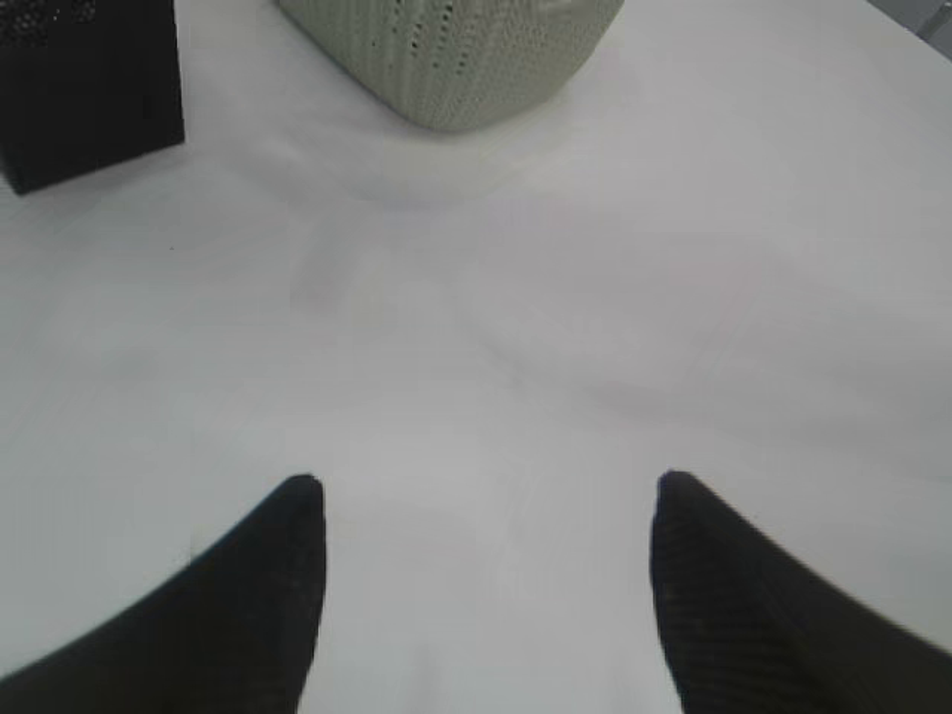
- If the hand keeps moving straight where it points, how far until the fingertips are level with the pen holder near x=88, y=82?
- 18.5 centimeters.
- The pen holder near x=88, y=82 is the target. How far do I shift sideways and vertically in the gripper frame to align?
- 14.7 centimeters left / 6.1 centimeters up.
